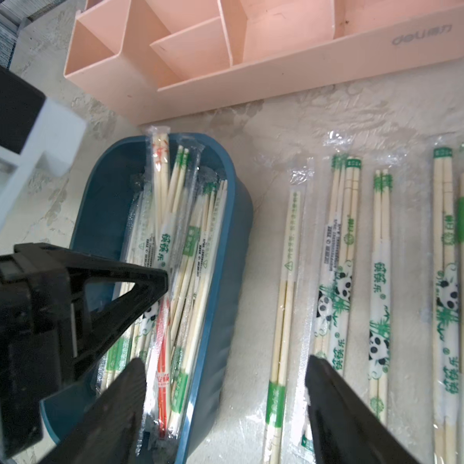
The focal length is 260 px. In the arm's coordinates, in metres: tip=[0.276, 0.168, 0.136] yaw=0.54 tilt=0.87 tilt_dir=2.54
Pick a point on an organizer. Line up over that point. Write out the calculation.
Organizer: pixel (166, 59)
Spot straight below the gripper: (298, 349)
Error right in the picture ≈ -0.098 m
Error up in the picture ≈ 0.247 m
Picture right, in the arm's axes = (cos(yaw), sin(yaw)) = (cos(0.54), sin(0.54)) = (0.858, 0.514)
Picture up, in the arm's axes = (-sin(yaw), cos(yaw)) = (-0.514, 0.858)
Move = error right · picture right + error up · picture up = -0.098 · (0.858, 0.514) + 0.247 · (-0.514, 0.858) = (-0.211, 0.162) m
New position = tip + move = (0.276, 0.168) + (-0.211, 0.162) = (0.065, 0.330) m
Length of the move = √((-0.211)² + 0.162²) = 0.266 m
Lined up before moving (within 0.02 m)? 0.266 ≥ 0.02, so no
